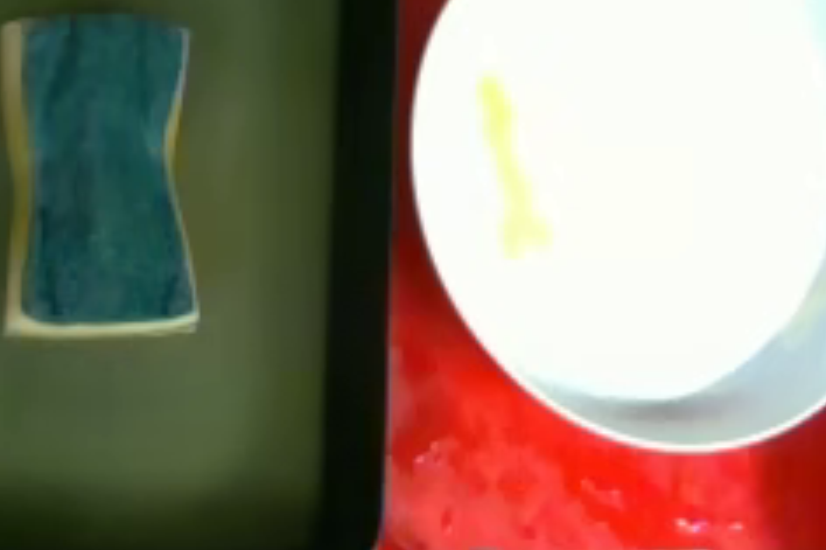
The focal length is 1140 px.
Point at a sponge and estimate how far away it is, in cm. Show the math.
Position in the image: (99, 285)
Endpoints: (97, 15), (101, 334)
Span in pixels = √((101 − 97)² + (334 − 15)²) = 319 px
True span ≈ 9.2 cm
Depth = focal length × true span ÷ span in pixels = 1140 × 9.2 ÷ 319 = 32.9 cm
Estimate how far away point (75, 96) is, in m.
0.327
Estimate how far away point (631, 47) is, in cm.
40.0
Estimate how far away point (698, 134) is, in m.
0.402
